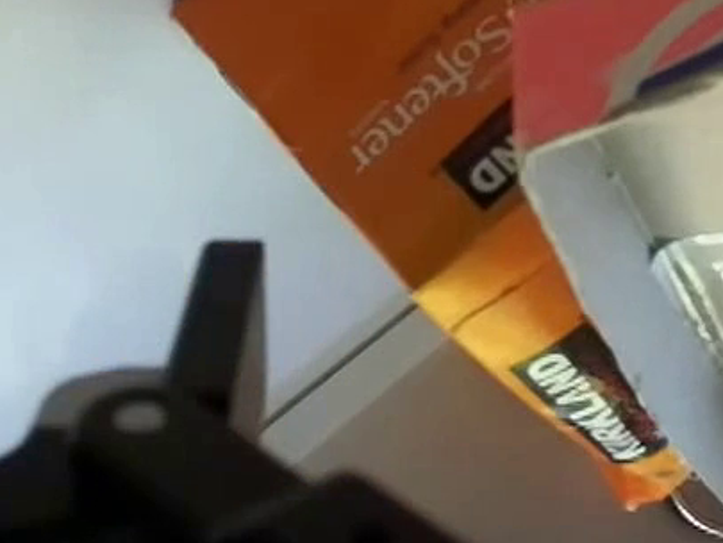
Please give distance of the Kirkland fabric softener box @ (429, 2) from the spot at (681, 384). A rough figure will do.
Answer:
Roughly 11 cm.
Camera-to-Kirkland fabric softener box @ (429, 2) range? A rough figure will do.
Answer:
Roughly 31 cm.
Could you figure out which of the spot at (33, 292) and the spot at (395, 377) is farther away?
Answer:
The spot at (395, 377).
Tell me which of the spot at (681, 384) and the spot at (286, 279) is more distant from the lens.
Answer:
The spot at (286, 279).
